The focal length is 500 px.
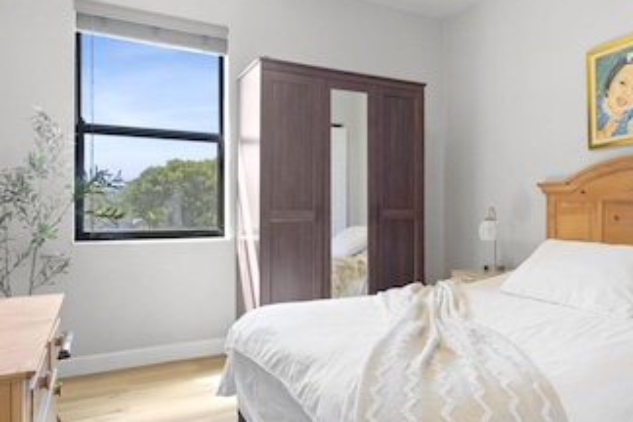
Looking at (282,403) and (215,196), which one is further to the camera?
(215,196)

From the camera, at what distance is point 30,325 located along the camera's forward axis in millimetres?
1452

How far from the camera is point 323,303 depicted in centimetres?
239

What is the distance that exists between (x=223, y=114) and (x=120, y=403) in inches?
80.8

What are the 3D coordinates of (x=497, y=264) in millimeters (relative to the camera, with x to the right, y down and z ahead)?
(1466, 431, 3806)

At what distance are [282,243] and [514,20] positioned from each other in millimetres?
2456

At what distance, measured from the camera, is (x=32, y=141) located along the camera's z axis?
3.55 m

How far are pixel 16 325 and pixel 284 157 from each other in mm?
2248

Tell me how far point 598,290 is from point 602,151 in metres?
1.35

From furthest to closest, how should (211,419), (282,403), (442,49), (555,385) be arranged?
(442,49) > (211,419) > (282,403) > (555,385)

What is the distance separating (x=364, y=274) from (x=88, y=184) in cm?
193

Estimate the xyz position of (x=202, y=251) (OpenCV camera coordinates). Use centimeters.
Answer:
(-77, 29, 391)

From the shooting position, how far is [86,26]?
12.0 feet

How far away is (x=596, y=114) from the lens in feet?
9.61

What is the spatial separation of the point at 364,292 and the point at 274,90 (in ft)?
5.10

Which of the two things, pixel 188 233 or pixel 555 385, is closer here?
pixel 555 385

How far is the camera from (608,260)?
210cm

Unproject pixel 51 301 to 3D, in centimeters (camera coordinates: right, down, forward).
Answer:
(-80, 29, 181)

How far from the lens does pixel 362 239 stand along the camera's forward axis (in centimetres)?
372

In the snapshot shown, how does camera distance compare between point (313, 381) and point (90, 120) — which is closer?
point (313, 381)

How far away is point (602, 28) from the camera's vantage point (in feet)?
9.55

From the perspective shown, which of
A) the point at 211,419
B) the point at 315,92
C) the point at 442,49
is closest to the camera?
the point at 211,419

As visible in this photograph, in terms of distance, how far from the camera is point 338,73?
3.67 m
